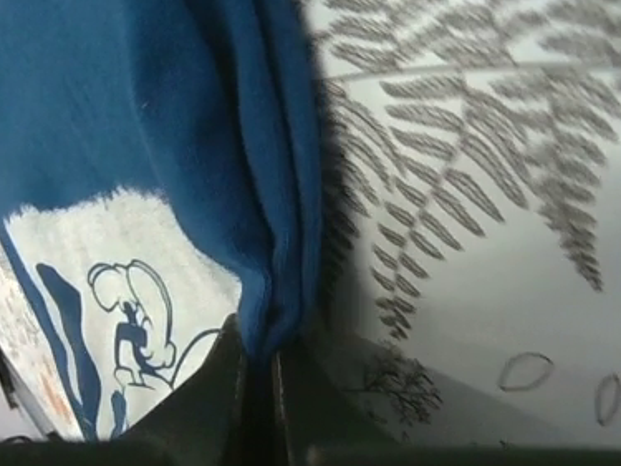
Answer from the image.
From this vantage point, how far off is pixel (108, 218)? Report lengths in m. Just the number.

0.189

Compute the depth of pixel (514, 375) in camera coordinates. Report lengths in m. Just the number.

0.104

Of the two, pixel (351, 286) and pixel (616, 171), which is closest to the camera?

pixel (616, 171)

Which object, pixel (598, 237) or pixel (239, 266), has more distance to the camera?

pixel (239, 266)

